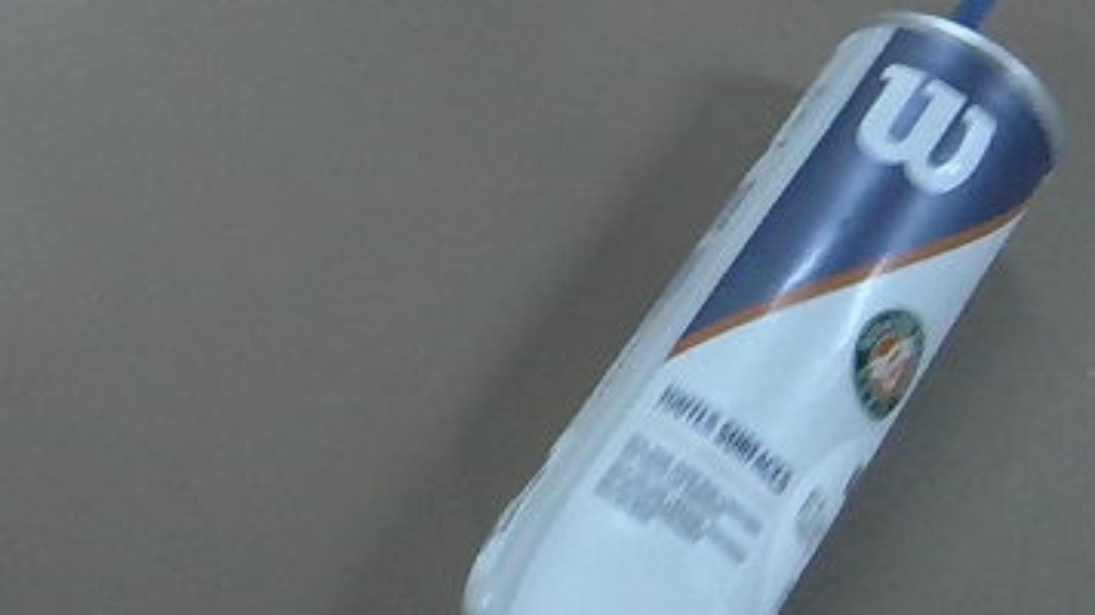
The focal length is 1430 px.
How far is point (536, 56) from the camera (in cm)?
48.1
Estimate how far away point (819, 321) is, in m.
0.388
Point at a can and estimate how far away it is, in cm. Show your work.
Position in the image: (635, 573)
Edge pixels: (659, 297), (879, 443)
Apparent size = √((879 − 659)² + (443 − 297)²) = 264 px
True size ≈ 7.2 cm
Depth = focal length × true size / apparent size = 1430 × 7.2 / 264 = 39.0 cm
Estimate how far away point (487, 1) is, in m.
0.485
